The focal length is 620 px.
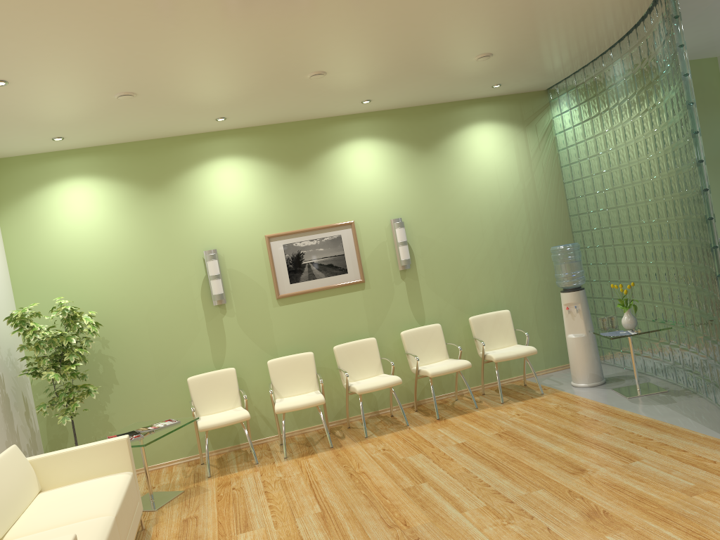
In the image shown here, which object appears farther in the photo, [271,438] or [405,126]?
[405,126]

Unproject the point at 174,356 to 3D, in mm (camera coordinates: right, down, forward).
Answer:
(-1917, 891, 6451)

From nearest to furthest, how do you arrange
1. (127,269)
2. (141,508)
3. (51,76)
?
1. (51,76)
2. (141,508)
3. (127,269)

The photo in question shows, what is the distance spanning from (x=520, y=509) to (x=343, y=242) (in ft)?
12.0

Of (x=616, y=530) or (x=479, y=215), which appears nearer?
(x=616, y=530)

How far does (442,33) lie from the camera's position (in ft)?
15.7

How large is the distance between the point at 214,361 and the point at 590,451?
3767mm

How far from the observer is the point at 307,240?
22.3 ft

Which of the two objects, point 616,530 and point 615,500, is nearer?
point 616,530

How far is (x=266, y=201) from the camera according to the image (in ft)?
22.0

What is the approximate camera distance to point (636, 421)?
17.2ft

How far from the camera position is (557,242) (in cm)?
752

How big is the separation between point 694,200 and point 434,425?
309cm

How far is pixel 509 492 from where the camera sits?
168 inches

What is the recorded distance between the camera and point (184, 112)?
18.6ft

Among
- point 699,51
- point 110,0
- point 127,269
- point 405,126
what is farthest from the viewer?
point 699,51

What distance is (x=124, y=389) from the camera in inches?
249

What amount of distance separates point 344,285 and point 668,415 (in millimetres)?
3377

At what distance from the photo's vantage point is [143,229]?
6406mm

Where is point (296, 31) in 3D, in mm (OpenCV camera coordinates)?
(-430, -1614, 4216)

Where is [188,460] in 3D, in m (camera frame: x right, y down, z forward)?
(-1.77, 1.97, 6.45)

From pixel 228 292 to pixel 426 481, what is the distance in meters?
2.99

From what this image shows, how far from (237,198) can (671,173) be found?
418 centimetres
